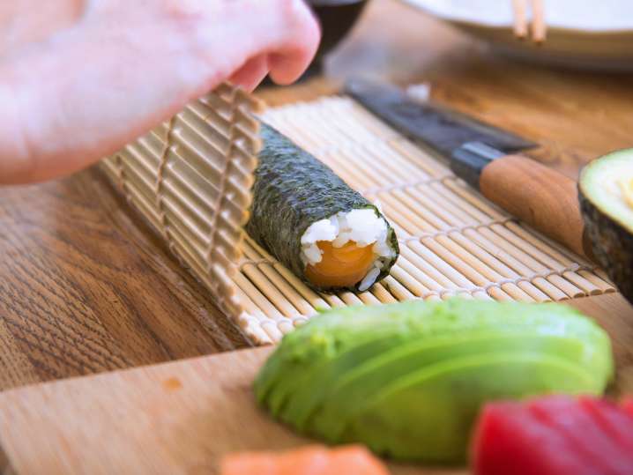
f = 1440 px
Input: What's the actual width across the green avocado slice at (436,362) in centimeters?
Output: 5.5
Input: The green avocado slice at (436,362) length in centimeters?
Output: 12.3
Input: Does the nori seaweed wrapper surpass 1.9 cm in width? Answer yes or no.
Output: Yes.
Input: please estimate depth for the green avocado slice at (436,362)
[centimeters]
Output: 48.9
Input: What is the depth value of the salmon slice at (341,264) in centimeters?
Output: 59.8
